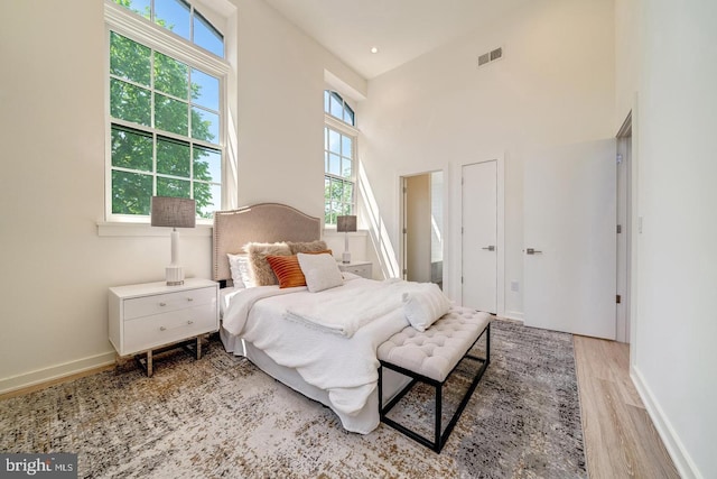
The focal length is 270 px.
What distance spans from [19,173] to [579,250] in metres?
4.86

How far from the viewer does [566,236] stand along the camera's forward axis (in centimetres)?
294

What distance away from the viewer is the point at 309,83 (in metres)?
3.83

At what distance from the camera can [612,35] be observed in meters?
2.79

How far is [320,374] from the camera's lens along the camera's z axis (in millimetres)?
1568

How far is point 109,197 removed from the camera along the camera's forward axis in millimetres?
2227

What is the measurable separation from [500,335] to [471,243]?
1.36 metres

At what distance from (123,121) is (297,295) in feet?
7.04

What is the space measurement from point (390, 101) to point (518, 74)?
1969 millimetres

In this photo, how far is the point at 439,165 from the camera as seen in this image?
4066 millimetres

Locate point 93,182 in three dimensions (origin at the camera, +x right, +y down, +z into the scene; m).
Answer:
(-2.11, -0.46, 2.12)

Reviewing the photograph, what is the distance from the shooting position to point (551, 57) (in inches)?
123

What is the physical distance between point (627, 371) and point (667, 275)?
1.11m

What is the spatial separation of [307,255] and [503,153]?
284 cm

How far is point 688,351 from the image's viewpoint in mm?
1258

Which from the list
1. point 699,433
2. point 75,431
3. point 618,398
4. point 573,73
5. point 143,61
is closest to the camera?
point 699,433

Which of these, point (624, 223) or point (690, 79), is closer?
point (690, 79)

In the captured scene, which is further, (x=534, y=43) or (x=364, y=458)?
(x=534, y=43)

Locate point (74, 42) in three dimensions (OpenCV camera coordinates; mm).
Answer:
(-2174, -1509, 2039)

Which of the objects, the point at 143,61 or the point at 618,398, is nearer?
the point at 618,398

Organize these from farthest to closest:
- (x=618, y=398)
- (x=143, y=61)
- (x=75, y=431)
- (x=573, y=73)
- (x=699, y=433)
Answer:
(x=573, y=73) → (x=143, y=61) → (x=618, y=398) → (x=75, y=431) → (x=699, y=433)

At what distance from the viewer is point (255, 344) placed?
202 cm

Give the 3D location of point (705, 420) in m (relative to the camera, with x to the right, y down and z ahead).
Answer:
(1.44, 0.75, 1.10)
